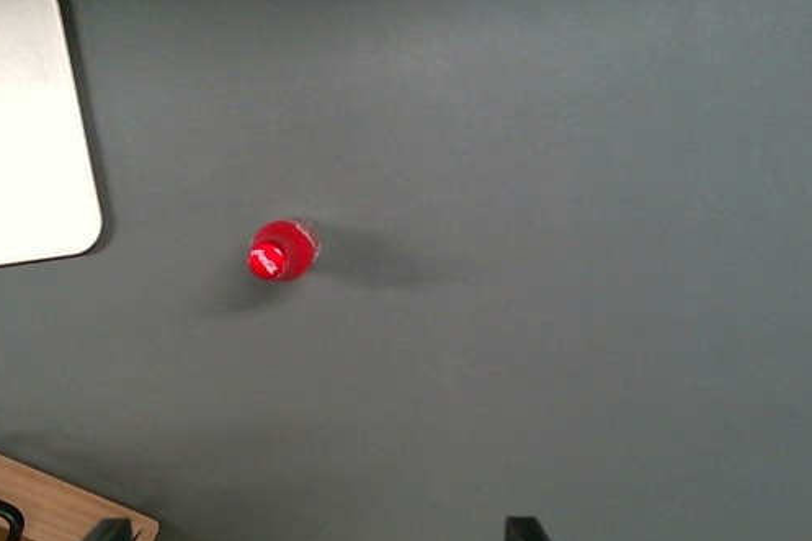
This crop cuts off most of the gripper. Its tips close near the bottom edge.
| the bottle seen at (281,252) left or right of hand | left |
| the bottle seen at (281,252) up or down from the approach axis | up |
